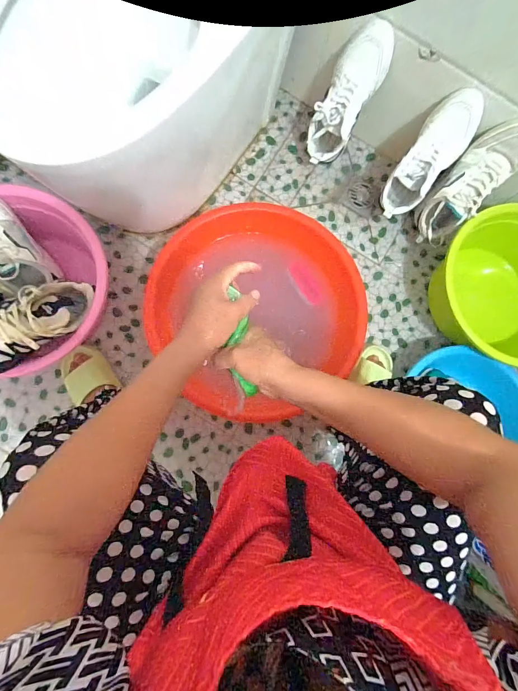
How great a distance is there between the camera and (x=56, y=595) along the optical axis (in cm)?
22.7

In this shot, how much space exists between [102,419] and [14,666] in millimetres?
173

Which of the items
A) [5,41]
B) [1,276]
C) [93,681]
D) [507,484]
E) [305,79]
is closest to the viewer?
[93,681]

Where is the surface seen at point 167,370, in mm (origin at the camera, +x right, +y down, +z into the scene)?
(-96, 26, 335)

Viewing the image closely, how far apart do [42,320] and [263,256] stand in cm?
48.7

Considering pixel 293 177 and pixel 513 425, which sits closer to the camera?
pixel 513 425

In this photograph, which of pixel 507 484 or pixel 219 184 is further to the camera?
pixel 219 184

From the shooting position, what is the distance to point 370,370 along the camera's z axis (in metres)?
0.775

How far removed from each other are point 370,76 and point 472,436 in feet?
2.570

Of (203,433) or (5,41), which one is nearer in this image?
(5,41)

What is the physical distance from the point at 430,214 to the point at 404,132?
258 mm

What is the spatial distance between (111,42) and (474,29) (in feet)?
2.383

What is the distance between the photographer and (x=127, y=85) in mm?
585

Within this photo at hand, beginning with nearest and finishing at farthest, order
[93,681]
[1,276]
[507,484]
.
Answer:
[93,681]
[507,484]
[1,276]

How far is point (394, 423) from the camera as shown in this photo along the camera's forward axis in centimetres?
32.2

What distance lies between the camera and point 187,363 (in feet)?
1.126

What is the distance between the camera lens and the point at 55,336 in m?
0.612

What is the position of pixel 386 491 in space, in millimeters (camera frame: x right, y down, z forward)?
(159, 182, 396)

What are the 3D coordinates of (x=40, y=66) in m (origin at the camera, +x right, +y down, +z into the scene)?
(-0.358, -0.457, 0.522)

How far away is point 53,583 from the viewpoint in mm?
228

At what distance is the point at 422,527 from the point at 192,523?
0.280 metres

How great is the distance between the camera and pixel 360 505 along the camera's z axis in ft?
1.379

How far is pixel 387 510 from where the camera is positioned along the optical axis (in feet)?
1.293
